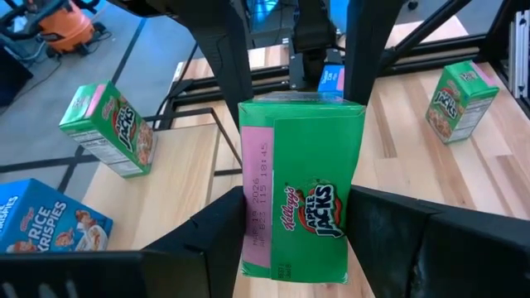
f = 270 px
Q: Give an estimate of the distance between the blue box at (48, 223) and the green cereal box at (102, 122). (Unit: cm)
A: 12.1
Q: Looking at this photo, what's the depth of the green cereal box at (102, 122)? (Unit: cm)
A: 31.7
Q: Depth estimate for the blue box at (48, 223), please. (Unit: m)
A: 0.271
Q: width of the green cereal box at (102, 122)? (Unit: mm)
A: 80
